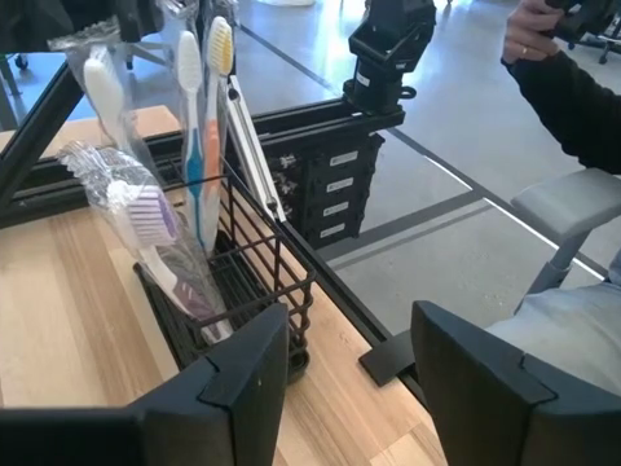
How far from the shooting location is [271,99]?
100.20 inches

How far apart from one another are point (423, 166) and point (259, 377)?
7.332 feet

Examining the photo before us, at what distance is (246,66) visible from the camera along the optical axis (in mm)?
2904

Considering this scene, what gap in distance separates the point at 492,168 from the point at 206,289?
7.597ft

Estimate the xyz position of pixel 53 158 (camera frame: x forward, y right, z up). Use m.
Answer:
(0.430, -0.263, 0.076)

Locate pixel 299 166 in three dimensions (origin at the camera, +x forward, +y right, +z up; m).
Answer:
(0.543, -0.014, 0.086)

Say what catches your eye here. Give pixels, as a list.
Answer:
- small black wire holder (238,281)

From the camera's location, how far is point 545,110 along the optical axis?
1.860 feet

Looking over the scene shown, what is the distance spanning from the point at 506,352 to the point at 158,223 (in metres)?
0.11

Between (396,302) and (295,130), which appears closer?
(295,130)

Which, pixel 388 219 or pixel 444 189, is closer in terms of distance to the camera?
pixel 388 219

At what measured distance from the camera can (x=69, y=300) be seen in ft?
1.07

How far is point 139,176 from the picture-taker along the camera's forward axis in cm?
12.8

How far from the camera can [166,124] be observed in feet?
1.79

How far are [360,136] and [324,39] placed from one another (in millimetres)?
3283

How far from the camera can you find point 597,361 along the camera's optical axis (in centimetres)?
53.2

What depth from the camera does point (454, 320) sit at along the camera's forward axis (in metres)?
0.09

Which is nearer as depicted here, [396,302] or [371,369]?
[371,369]
